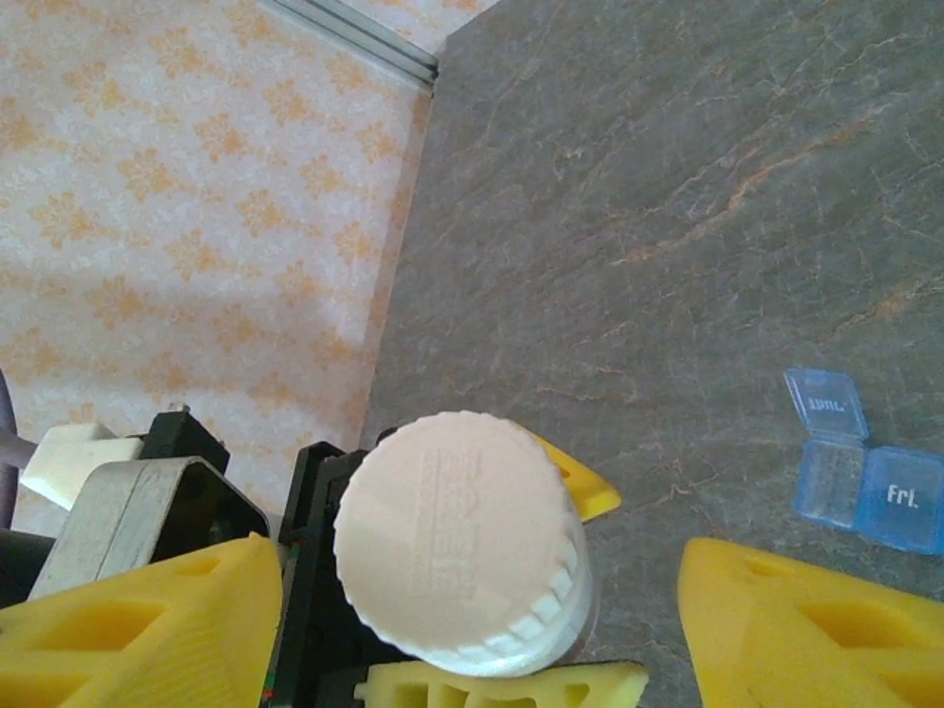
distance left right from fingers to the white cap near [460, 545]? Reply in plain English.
Approximately 3 millimeters left.

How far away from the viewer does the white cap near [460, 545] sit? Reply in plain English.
I'd say 92 millimeters.

